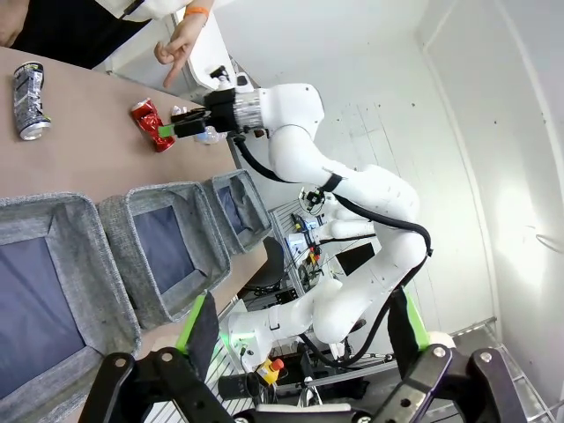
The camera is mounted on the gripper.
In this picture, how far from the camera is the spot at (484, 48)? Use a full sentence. The distance from the camera to the spot at (484, 48) is 1.93 meters.
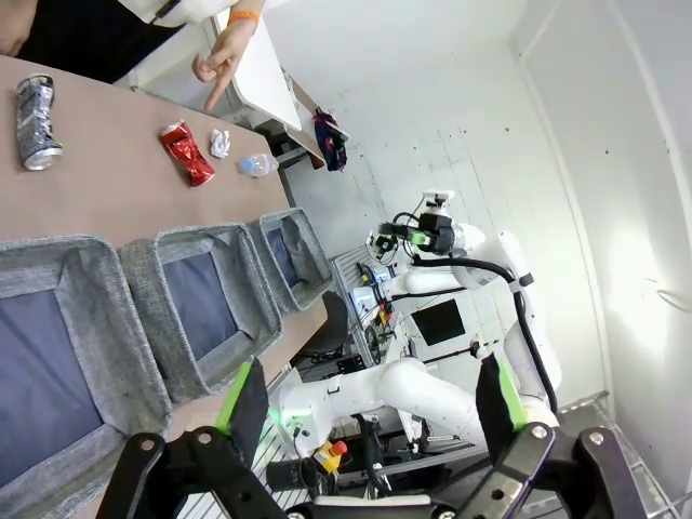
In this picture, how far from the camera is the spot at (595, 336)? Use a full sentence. The distance from the camera to the spot at (595, 336) is 3.40 meters.
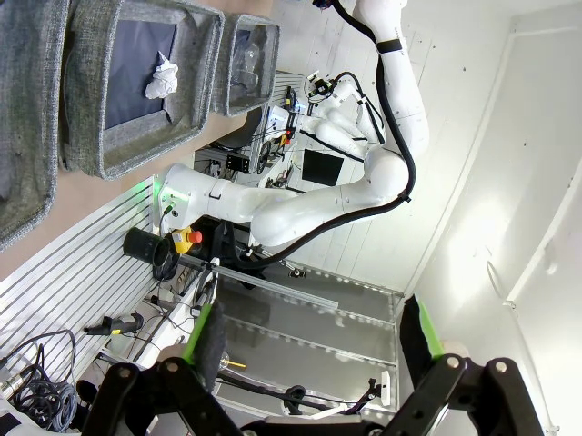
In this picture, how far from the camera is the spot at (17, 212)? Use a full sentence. The distance from the camera to the spot at (17, 212) is 0.23 meters.
